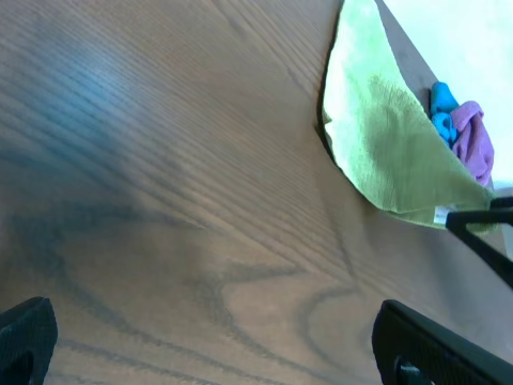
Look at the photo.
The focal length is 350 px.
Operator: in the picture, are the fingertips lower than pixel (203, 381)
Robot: No.
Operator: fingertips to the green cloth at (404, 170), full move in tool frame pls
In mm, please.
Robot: Move the gripper 211 mm right, 71 mm down and 279 mm forward.
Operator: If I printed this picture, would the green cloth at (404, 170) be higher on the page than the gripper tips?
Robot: Yes.
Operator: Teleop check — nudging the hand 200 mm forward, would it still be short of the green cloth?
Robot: Yes
